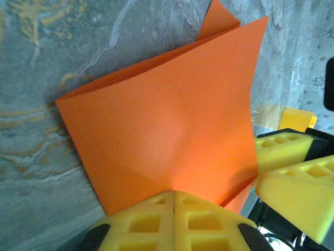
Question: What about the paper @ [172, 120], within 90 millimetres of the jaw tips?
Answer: Yes

